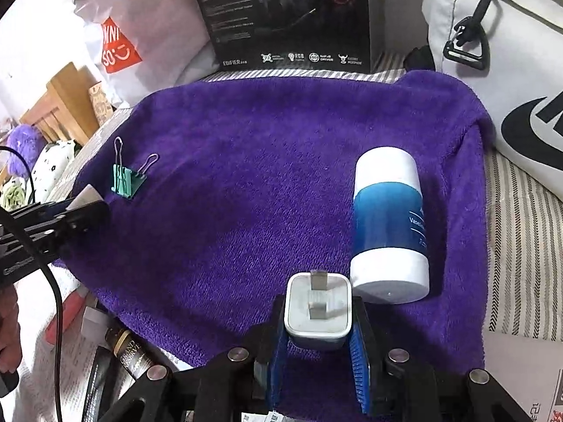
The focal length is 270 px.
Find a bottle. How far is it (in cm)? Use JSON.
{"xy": [388, 223], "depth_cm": 11.1}
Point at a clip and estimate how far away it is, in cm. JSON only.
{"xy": [125, 180], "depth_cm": 18.9}
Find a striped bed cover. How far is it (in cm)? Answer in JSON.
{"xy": [544, 262], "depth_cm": 12.8}
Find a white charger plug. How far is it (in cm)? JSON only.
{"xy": [317, 303], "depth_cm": 10.2}
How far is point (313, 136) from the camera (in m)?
0.196
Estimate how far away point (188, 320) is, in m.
0.133
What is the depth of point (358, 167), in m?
0.136
